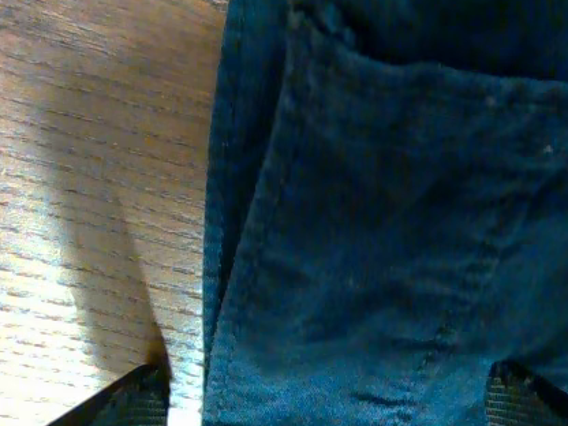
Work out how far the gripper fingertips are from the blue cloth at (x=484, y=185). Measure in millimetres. 53 millimeters
